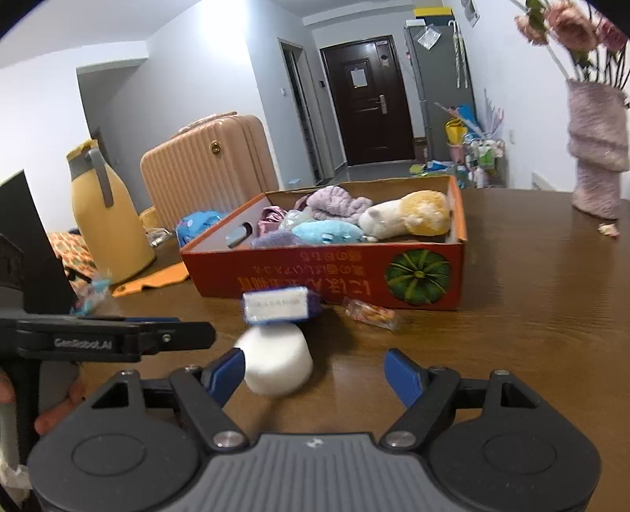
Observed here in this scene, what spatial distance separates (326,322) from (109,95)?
15.088 ft

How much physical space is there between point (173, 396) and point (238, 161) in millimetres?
538

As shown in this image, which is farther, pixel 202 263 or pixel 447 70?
pixel 447 70

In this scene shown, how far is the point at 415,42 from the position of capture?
1.955 meters

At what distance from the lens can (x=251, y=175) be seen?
22.17 inches

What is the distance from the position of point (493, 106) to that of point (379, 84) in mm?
2816

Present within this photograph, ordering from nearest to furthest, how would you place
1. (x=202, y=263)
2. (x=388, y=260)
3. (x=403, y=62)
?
(x=388, y=260) < (x=202, y=263) < (x=403, y=62)

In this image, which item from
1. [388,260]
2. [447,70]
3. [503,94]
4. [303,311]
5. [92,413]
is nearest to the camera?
[92,413]

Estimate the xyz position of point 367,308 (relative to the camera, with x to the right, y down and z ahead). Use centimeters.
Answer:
(4.6, 2.2, 25.9)

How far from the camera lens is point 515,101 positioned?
3.567ft

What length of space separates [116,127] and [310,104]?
9.177 feet

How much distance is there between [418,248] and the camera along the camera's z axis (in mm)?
225

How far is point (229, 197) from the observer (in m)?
0.573

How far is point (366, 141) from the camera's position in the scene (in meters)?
4.290

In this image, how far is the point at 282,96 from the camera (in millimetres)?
2762

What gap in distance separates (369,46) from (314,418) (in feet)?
16.249

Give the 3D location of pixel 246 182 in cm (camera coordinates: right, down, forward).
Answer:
(-14.1, -20.5, 55.6)

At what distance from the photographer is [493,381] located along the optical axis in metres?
0.077

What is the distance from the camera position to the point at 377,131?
13.591 ft

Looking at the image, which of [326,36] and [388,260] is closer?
[388,260]

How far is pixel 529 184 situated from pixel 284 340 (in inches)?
62.37

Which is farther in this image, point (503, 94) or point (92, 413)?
point (503, 94)

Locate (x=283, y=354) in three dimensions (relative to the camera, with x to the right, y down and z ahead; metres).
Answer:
(-0.024, 0.053, 0.213)
